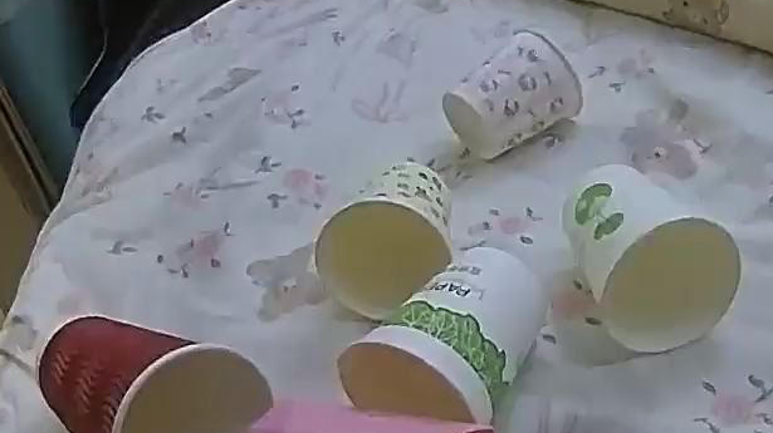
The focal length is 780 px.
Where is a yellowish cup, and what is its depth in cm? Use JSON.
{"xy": [380, 242], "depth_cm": 38.4}
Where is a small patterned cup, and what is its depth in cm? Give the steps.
Position in the image: (512, 94)
Endpoints: (451, 129), (569, 61)
Apparent size = sqrt((569 - 451)^2 + (129 - 61)^2) = 136 px
Physical size: about 8.8 cm
Depth = focal length * physical size / apparent size = 780 * 8.8 / 136 = 50.5 cm
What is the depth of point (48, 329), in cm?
44.0
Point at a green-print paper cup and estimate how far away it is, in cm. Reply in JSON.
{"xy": [449, 343], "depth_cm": 30.8}
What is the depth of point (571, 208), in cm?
38.6
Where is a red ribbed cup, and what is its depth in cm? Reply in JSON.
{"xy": [147, 412], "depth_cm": 30.4}
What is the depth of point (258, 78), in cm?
64.5
